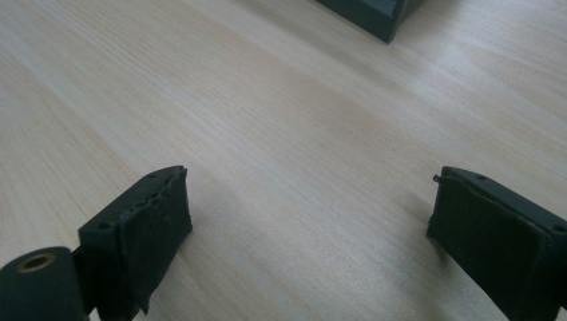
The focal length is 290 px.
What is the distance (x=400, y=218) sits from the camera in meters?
0.105

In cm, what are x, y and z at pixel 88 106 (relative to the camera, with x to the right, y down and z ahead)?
(-8.8, -2.4, 13.1)

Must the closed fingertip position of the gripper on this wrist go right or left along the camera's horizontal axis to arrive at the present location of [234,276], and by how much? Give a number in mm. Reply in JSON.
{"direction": "left", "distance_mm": 25}

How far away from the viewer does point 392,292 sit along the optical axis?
0.093 m

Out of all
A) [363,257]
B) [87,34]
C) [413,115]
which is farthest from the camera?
[87,34]

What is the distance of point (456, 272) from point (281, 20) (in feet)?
0.455

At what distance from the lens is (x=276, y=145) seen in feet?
0.386

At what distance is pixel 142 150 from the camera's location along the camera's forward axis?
0.392 ft

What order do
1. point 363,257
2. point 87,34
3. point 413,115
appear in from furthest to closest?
point 87,34 → point 413,115 → point 363,257

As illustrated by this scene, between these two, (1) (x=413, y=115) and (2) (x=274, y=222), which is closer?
(2) (x=274, y=222)

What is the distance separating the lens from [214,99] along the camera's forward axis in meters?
0.129

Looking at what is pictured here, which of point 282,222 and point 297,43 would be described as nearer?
point 282,222

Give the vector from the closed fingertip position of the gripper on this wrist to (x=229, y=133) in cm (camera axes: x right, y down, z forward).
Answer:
(-3.1, -1.8, 0.8)

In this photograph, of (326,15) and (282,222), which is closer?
(282,222)

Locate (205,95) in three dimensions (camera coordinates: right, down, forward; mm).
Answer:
(-35, -29, 130)

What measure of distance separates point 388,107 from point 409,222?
0.051 meters

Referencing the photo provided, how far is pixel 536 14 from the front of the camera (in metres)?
0.160

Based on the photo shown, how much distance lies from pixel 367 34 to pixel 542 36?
3.62 inches

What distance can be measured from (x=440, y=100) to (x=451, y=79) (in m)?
0.015

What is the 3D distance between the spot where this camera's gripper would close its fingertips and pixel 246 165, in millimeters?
23

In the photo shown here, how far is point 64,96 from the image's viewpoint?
133 millimetres

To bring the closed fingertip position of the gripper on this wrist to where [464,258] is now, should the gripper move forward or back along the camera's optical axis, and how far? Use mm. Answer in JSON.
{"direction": "back", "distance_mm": 36}

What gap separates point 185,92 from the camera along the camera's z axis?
5.16 inches

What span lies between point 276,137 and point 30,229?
97 millimetres

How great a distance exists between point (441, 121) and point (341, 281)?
81 mm

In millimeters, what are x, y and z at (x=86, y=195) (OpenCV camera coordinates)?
(-76, 14, 111)

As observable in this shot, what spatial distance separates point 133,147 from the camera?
0.395ft
